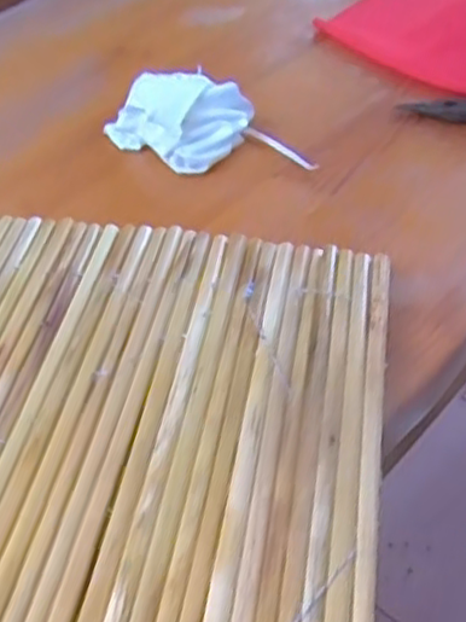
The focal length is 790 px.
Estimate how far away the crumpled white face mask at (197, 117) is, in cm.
59.6
